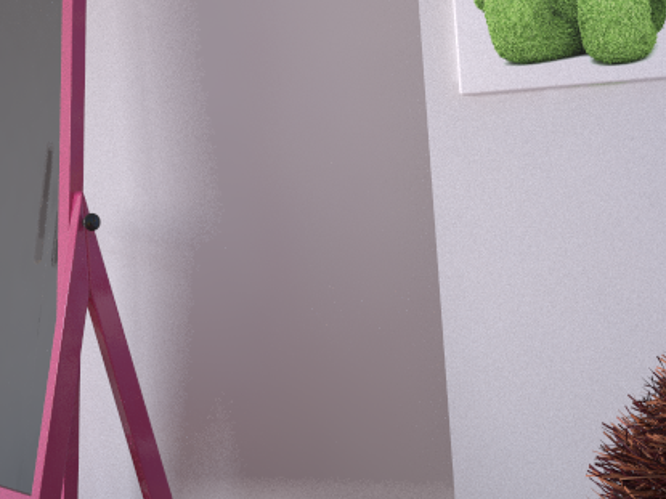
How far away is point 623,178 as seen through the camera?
2.31m

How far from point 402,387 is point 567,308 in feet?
1.78

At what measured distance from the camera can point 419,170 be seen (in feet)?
9.07

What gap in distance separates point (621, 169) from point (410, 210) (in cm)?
57

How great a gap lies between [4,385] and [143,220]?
511 millimetres

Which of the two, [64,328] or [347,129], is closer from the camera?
[64,328]

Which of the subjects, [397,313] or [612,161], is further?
[397,313]

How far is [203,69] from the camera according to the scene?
113 inches

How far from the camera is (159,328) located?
2909 millimetres

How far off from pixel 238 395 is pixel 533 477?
73 centimetres

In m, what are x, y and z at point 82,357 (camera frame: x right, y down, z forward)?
(-0.51, 0.22, 2.95)

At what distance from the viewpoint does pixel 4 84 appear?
8.43ft

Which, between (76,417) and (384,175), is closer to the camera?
(76,417)

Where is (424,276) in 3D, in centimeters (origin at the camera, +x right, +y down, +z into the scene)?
(18, 5, 277)

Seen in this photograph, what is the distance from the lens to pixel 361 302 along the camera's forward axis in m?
2.81

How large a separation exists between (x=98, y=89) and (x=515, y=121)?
0.97 metres

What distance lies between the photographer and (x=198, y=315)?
9.47 ft

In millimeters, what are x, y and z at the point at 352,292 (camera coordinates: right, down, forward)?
(39, 85, 2809)

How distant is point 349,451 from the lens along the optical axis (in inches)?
111

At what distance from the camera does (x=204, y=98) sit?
113 inches

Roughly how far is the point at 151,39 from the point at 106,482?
91 cm
